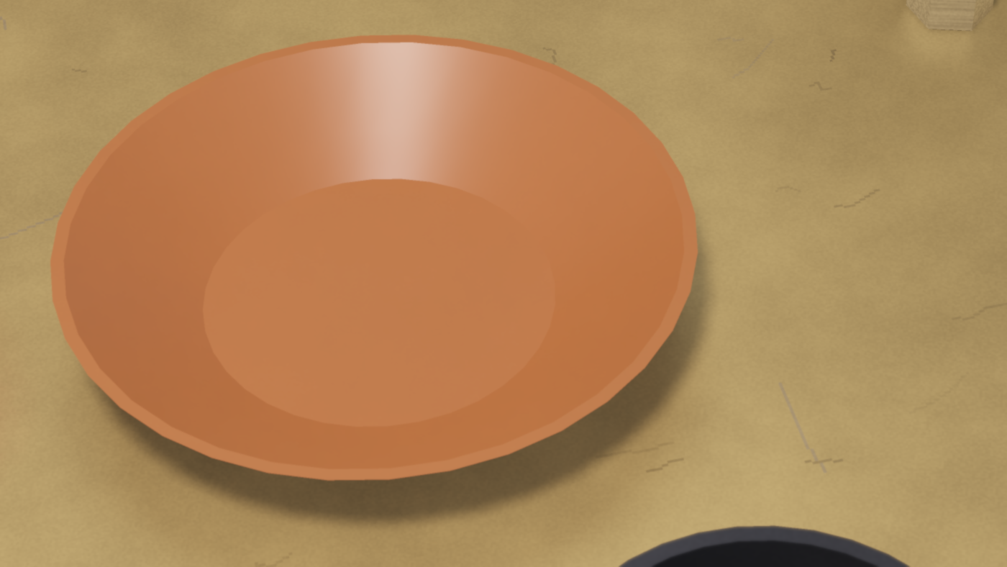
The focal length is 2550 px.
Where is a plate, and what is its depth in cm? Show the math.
Location: (373, 257)
Edges: (50, 263), (697, 251)
Size in pixels = √((697 - 50)² + (263 - 251)²) = 647 px
Actual size ≈ 14.4 cm
Depth = focal length · actual size / size in pixels = 2550 · 14.4 / 647 = 56.8 cm
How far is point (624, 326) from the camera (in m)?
0.559
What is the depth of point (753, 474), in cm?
54.9
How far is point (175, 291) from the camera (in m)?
0.584
